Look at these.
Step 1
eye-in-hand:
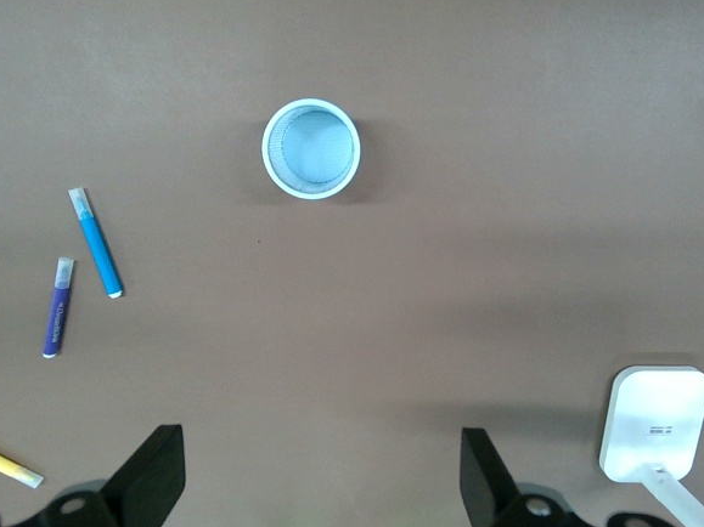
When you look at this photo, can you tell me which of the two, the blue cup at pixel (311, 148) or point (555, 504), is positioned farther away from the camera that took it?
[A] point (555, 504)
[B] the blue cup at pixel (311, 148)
[B]
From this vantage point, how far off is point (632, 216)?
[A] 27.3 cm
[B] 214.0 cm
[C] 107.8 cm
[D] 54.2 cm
[D]
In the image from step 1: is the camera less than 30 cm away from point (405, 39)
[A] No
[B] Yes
[A]
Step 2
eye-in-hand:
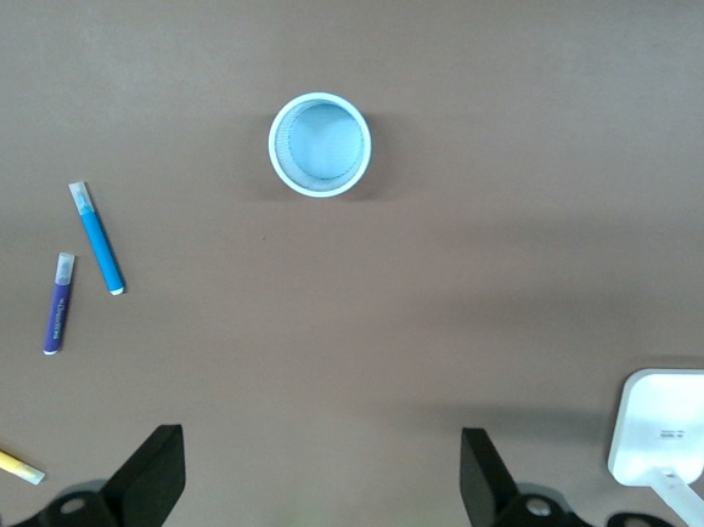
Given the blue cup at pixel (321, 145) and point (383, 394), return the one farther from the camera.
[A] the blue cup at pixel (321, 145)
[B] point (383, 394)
[B]
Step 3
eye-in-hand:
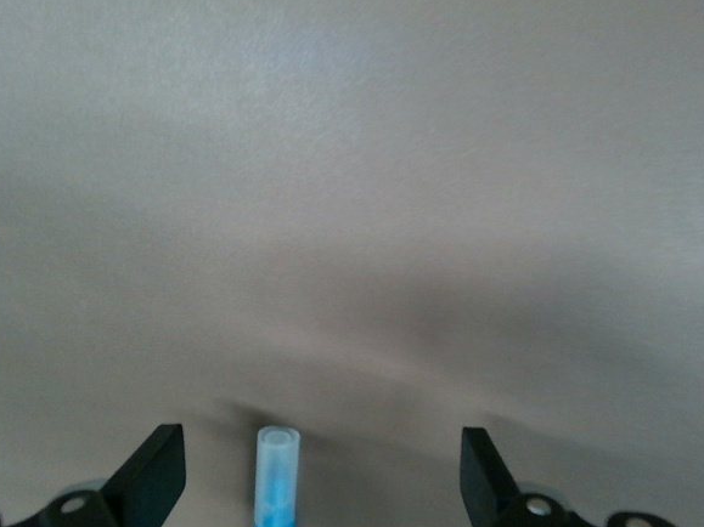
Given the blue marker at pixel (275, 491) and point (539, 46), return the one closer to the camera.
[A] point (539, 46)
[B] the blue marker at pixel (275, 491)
[A]
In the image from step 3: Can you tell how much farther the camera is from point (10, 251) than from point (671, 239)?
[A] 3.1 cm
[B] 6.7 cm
[A]
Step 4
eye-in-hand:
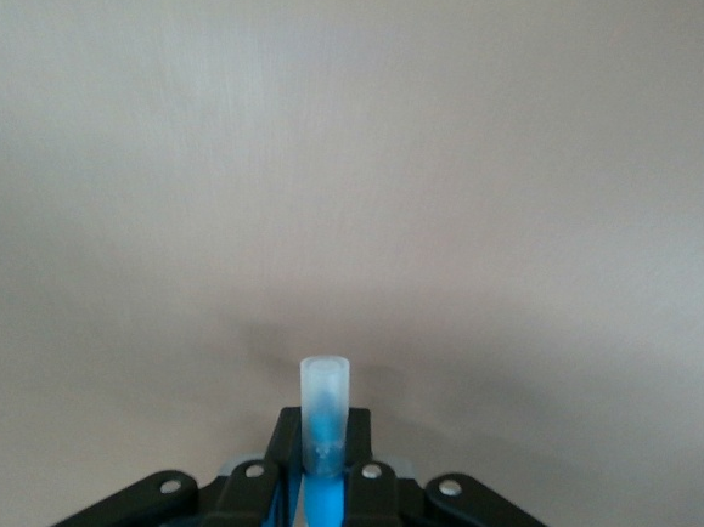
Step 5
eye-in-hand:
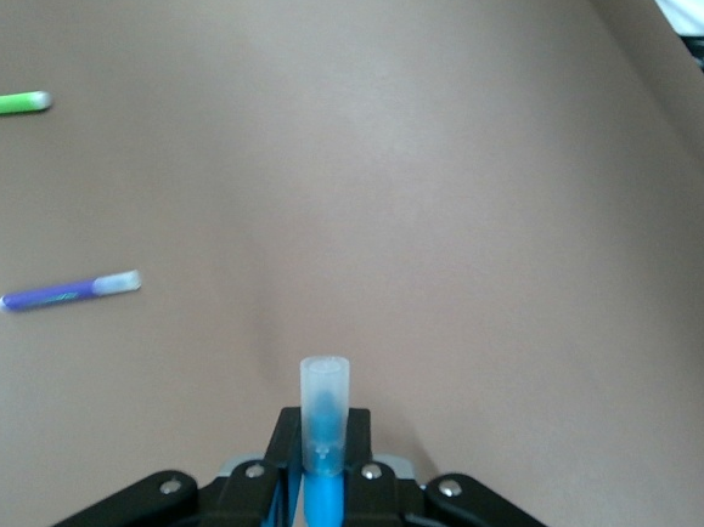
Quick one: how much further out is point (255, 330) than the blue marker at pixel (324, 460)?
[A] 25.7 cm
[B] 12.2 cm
[A]
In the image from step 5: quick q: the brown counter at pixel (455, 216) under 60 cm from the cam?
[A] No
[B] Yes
[B]
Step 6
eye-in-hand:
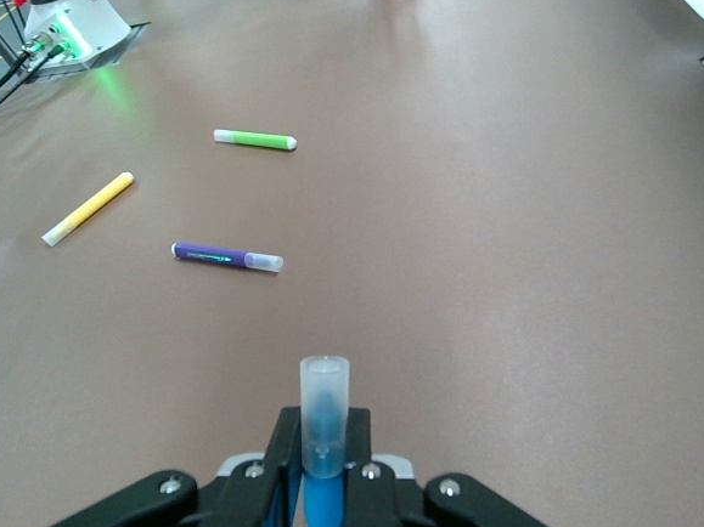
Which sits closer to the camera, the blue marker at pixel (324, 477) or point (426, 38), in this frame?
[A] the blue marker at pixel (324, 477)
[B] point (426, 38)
[A]
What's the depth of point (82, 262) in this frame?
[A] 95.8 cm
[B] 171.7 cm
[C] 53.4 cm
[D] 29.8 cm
[C]
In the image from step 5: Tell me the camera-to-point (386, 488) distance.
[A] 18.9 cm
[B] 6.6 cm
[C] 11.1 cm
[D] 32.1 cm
[C]
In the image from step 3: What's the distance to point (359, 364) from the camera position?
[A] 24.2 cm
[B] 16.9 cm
[B]
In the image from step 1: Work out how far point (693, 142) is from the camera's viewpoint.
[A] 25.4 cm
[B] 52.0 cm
[B]
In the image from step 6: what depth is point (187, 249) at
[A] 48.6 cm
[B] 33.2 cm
[A]
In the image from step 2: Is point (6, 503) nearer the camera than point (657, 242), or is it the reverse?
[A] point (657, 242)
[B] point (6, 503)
[A]
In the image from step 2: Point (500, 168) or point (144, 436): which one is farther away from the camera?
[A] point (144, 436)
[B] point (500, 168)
[A]
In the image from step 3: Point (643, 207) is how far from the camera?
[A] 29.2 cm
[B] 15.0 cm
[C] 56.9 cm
[B]
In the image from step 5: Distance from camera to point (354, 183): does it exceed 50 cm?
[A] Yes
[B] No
[B]
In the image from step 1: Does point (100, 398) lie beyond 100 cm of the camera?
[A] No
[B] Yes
[A]
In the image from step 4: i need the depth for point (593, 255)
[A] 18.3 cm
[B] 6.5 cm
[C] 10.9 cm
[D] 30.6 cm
[A]
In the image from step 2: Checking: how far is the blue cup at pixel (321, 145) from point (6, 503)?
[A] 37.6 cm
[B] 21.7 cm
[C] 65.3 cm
[C]
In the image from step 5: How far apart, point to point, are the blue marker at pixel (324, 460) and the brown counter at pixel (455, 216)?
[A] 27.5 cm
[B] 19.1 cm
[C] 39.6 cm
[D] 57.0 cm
[A]
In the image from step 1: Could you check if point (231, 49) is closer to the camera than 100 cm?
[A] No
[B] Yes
[B]
